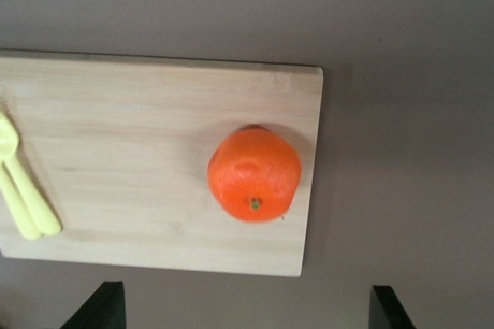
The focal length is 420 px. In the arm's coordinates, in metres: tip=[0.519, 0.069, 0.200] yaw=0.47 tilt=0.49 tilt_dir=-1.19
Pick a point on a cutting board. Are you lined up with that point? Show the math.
Cutting board: at (121, 132)
Spot straight below the gripper: (271, 95)
Gap right in the image ≈ -0.128 m
Gap up in the image ≈ -0.036 m
Image right, in the arm's axes = (cos(yaw), sin(yaw)) = (cos(0.47), sin(0.47)) = (0.892, 0.453)
Image up, in the arm's axes = (-sin(yaw), cos(yaw)) = (-0.453, 0.892)
Move = gap right * image right + gap up * image up = -0.128 * (0.892, 0.453) + (-0.036) * (-0.453, 0.892) = (-0.098, -0.090) m
New position = tip + move = (0.519, 0.069) + (-0.098, -0.090) = (0.421, -0.021) m
Length of the move = sqrt((-0.098)^2 + (-0.090)^2) = 0.133 m
Lined up (within 0.02 m)? 0.133 >= 0.02, so no
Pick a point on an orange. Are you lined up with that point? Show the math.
Orange: at (255, 167)
Spot straight below the gripper: (271, 95)
Gap right in the image ≈ -0.011 m
Gap up in the image ≈ -0.034 m
Image right, in the arm's axes = (cos(yaw), sin(yaw)) = (cos(0.47), sin(0.47)) = (0.892, 0.453)
Image up, in the arm's axes = (-sin(yaw), cos(yaw)) = (-0.453, 0.892)
Move = gap right * image right + gap up * image up = -0.011 * (0.892, 0.453) + (-0.034) * (-0.453, 0.892) = (0.006, -0.035) m
New position = tip + move = (0.519, 0.069) + (0.006, -0.035) = (0.525, 0.034) m
Length of the move = sqrt(0.006^2 + (-0.035)^2) = 0.036 m
Lined up (within 0.02 m)? 0.036 >= 0.02, so no
